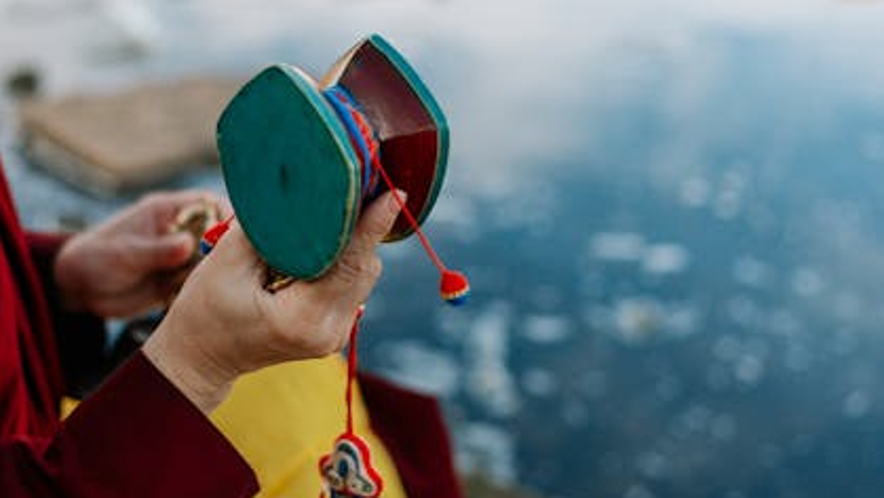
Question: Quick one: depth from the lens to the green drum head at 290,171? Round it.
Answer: 40 in.

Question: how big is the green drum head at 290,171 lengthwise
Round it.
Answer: 5 in.

